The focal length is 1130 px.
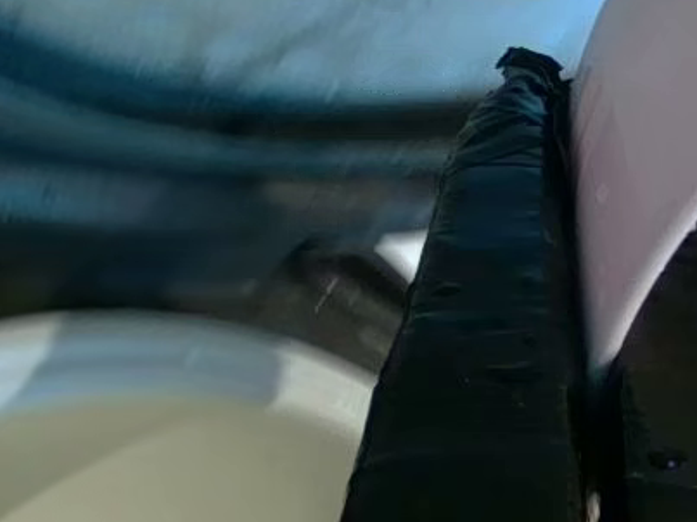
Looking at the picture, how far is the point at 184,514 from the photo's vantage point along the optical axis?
25.2 centimetres

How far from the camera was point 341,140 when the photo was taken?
22.2 cm

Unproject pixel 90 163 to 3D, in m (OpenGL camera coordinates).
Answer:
(-0.043, 0.017, -0.193)

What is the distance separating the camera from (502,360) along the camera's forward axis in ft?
0.295

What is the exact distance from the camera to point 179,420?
0.238 m

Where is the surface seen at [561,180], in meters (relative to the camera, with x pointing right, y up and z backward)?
(0.023, 0.009, -0.118)

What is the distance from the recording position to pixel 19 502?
23.4 cm

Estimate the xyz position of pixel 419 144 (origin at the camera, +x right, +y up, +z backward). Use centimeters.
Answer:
(1.5, 2.5, -23.2)

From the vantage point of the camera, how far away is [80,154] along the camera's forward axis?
19.0 cm

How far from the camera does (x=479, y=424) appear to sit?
85 millimetres

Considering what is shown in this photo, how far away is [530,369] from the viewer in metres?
0.089

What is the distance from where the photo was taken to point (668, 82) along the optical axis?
9.8cm
